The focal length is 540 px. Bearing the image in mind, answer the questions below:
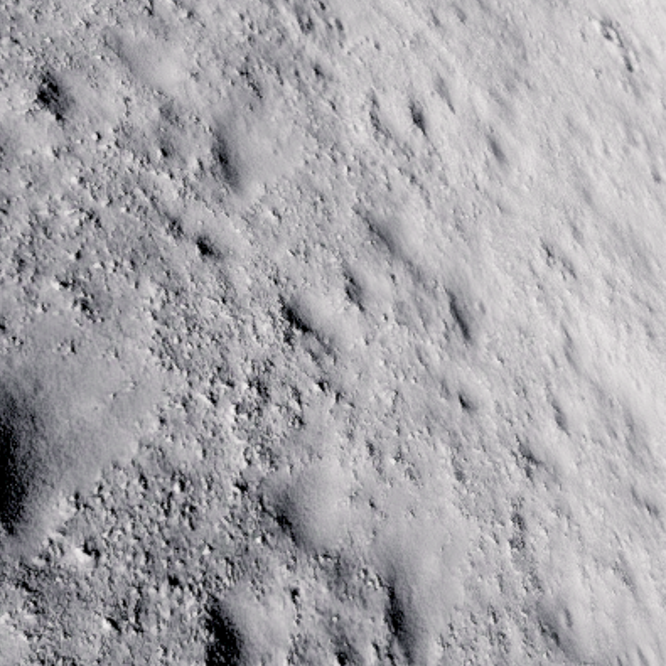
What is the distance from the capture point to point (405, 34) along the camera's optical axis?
10205 mm

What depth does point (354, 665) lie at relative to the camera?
19.3ft

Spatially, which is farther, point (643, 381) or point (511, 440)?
point (643, 381)

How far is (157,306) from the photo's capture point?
604 cm

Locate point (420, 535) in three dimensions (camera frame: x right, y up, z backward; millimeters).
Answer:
(1094, -2352, -6735)

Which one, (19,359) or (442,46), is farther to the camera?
(442,46)

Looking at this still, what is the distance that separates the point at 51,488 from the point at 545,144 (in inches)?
423

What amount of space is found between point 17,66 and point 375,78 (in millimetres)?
5510

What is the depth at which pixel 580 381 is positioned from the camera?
919 centimetres

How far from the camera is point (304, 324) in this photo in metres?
6.87

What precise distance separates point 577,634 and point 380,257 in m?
5.76

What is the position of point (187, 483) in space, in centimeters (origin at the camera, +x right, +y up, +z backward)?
(-131, -136, -564)

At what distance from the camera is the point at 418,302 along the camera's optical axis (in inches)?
315

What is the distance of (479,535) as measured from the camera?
7168 mm

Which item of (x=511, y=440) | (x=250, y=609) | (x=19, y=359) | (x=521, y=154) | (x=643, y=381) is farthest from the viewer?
(x=521, y=154)

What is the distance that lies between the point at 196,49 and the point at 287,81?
1396 millimetres

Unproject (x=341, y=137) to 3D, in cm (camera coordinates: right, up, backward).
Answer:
(15, 316, -837)

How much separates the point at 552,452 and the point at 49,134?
25.8ft

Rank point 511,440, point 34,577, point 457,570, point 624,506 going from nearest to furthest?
point 34,577 → point 457,570 → point 511,440 → point 624,506

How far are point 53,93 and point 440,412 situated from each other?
6.06 metres

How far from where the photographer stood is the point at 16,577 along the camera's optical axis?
4.77 meters

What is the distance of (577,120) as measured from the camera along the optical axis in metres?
12.0
